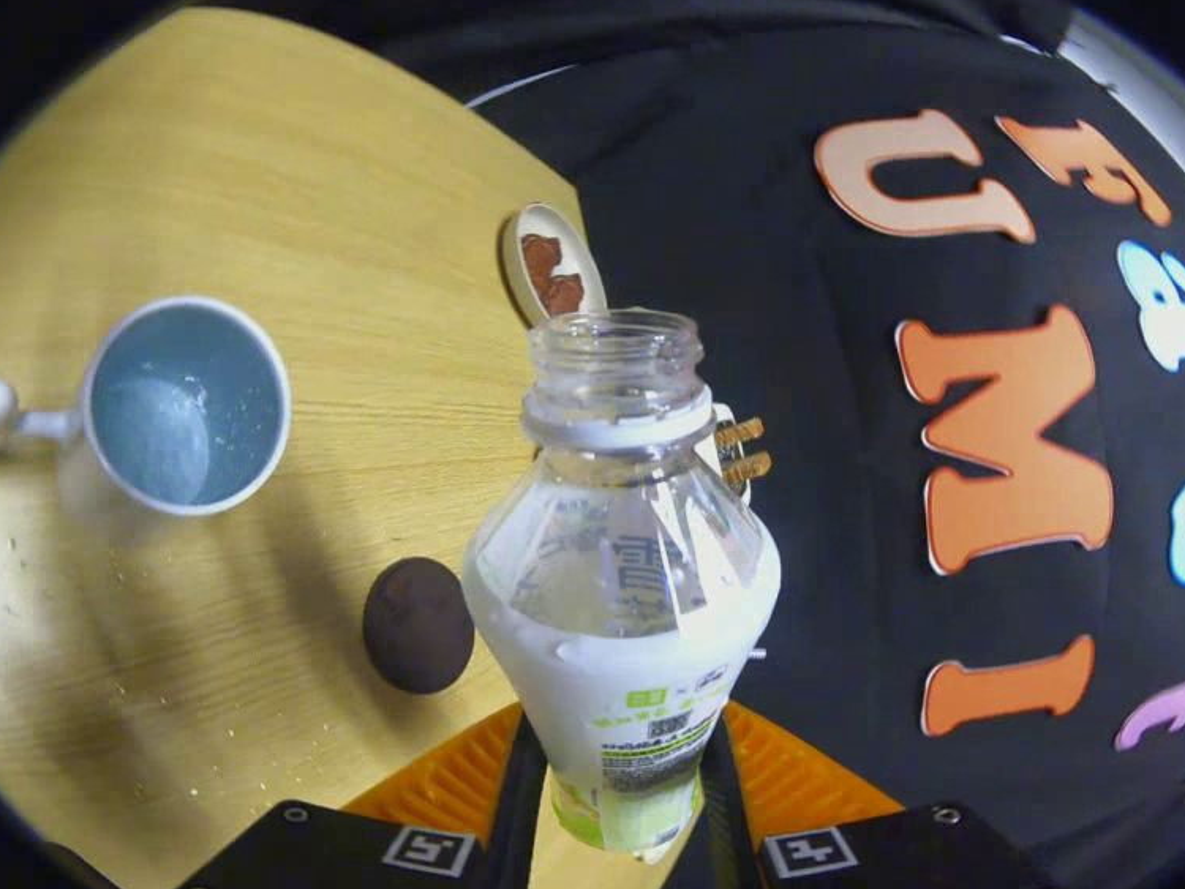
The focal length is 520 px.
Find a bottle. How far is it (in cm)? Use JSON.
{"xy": [623, 569], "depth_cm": 7.9}
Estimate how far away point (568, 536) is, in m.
0.081
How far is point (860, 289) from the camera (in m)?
0.590
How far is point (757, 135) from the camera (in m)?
0.619
